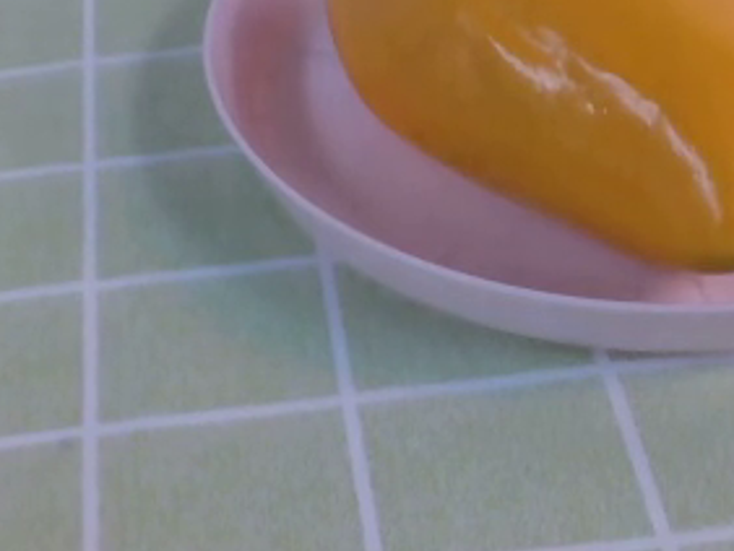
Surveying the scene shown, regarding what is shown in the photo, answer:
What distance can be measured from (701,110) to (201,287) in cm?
10.5

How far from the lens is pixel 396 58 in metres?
0.305

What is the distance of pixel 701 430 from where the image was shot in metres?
0.285

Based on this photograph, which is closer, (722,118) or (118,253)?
(722,118)

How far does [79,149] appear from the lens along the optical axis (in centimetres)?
35.5

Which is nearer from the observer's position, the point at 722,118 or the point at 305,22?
the point at 722,118

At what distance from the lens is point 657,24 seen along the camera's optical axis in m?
0.284

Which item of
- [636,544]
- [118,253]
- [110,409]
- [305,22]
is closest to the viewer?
[636,544]

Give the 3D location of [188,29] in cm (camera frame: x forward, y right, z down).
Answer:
(38.9, -4.4, -6.1)

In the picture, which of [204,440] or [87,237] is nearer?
[204,440]

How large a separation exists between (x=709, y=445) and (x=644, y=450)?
0.011 metres

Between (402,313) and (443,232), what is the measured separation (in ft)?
0.079

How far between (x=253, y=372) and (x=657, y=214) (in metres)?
0.081

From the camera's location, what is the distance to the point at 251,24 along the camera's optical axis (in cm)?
36.3

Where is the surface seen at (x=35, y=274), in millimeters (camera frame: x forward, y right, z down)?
(324, -69, 0)

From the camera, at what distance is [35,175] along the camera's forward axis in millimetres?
349

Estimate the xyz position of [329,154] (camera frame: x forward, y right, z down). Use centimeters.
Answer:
(34.6, -0.8, -2.7)

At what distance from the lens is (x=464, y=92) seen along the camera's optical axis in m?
0.295

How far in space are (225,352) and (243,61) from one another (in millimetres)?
80

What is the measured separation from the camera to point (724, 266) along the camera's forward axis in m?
0.281

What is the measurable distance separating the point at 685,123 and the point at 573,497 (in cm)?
6.8

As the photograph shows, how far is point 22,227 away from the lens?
1.100ft

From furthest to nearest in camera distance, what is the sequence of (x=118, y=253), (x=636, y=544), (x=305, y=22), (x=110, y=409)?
1. (x=305, y=22)
2. (x=118, y=253)
3. (x=110, y=409)
4. (x=636, y=544)
